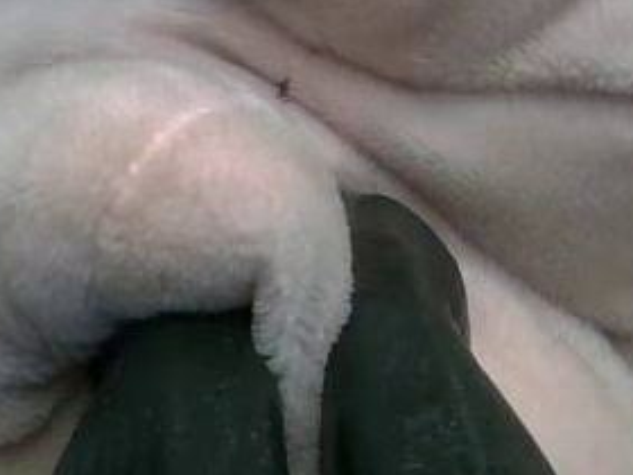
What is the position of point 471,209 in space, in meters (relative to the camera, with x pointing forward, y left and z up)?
(0.103, -0.017, 0.003)

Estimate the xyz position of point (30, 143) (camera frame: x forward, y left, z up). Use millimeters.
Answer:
(67, 22, 7)

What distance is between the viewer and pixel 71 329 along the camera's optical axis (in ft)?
0.221

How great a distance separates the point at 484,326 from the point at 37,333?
0.055 meters

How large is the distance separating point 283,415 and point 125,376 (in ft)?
0.038

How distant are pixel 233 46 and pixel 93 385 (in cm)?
4.3

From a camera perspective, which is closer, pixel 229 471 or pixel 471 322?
pixel 229 471

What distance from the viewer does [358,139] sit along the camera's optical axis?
0.102 meters

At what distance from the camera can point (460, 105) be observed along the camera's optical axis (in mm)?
99

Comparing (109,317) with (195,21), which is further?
(195,21)

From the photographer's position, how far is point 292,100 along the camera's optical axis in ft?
0.337

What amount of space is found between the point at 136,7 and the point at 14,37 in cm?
2.2

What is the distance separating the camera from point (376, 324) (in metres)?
0.069

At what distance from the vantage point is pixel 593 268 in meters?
0.108

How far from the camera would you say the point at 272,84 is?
0.333 ft

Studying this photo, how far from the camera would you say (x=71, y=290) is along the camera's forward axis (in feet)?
0.214

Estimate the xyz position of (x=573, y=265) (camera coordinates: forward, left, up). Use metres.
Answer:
(0.107, -0.028, -0.003)

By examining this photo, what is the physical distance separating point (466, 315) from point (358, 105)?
26 mm

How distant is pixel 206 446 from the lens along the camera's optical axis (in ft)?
0.195
